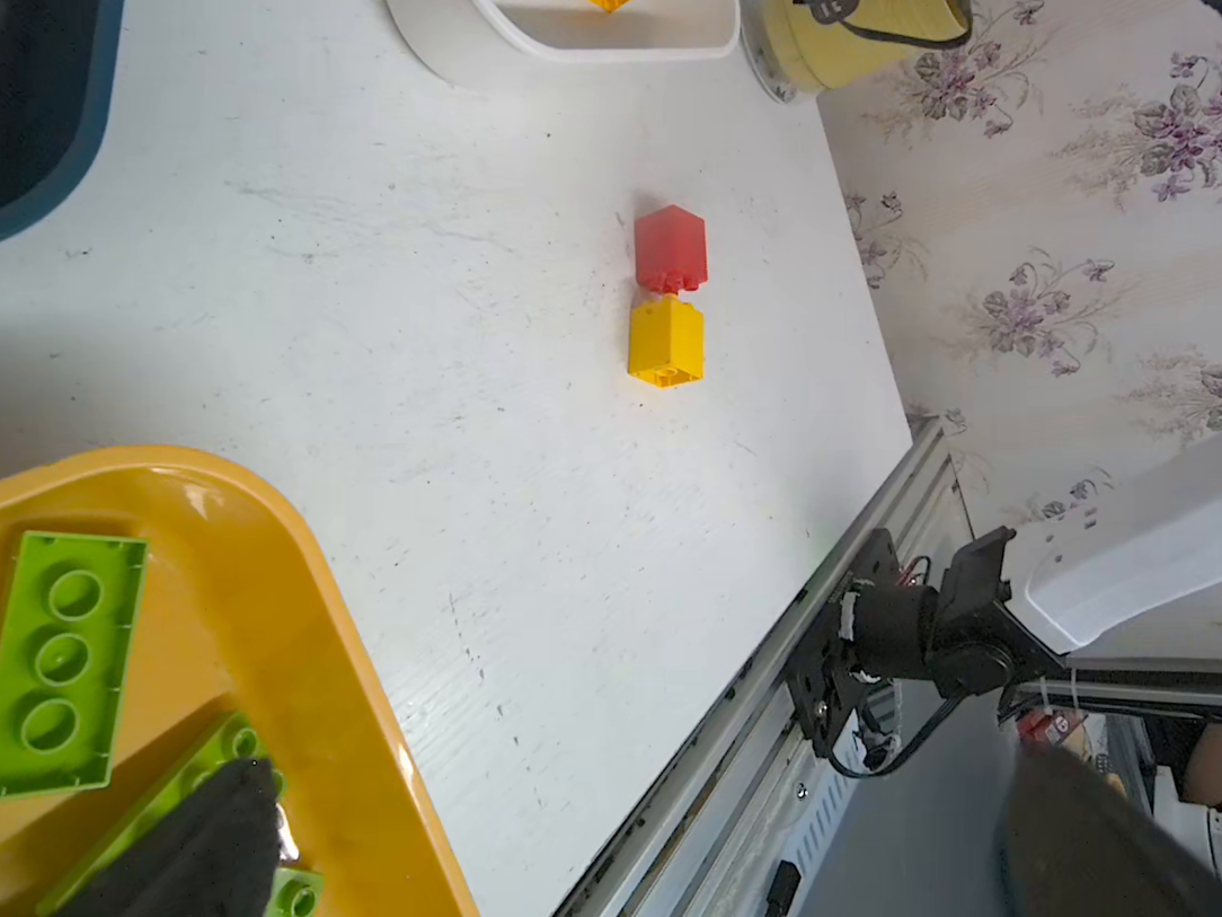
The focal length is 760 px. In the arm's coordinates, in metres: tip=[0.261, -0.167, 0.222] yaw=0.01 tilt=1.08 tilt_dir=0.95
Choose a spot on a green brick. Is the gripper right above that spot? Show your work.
Green brick: pixel (46, 738)
Spot straight below the gripper: (131, 710)
Gap right in the picture ≈ -0.018 m
Gap up in the picture ≈ -0.006 m
Picture right, in the arm's axes = (cos(yaw), sin(yaw)) = (cos(0.01), sin(0.01)) = (1.000, 0.010)
Picture up, in the arm's axes = (-sin(yaw), cos(yaw)) = (-0.010, 1.000)
Move = gap right × picture right + gap up × picture up = -0.018 × (1.000, 0.010) + (-0.006) × (-0.010, 1.000) = (-0.018, -0.006) m
Target = tip + move = (0.261, -0.167) + (-0.018, -0.006) = (0.243, -0.173) m
Length of the move = √((-0.018)² + (-0.006)²) = 0.019 m
Lined up (within 0.02 m)? 0.019 < 0.02, so yes
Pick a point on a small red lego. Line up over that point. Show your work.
Small red lego: pixel (670, 230)
Spot straight below the gripper: (131, 710)
Gap right in the picture ≈ 0.236 m
Gap up in the picture ≈ 0.233 m
Picture right, in the arm's axes = (cos(yaw), sin(yaw)) = (cos(0.01), sin(0.01)) = (1.000, 0.010)
Picture up, in the arm's axes = (-sin(yaw), cos(yaw)) = (-0.010, 1.000)
Move = gap right × picture right + gap up × picture up = 0.236 × (1.000, 0.010) + 0.233 × (-0.010, 1.000) = (0.234, 0.235) m
Target = tip + move = (0.261, -0.167) + (0.234, 0.235) = (0.495, 0.068) m
Length of the move = √(0.234² + 0.235²) = 0.332 m
Lined up before the move (within 0.02 m)? 0.332 ≥ 0.02, so no
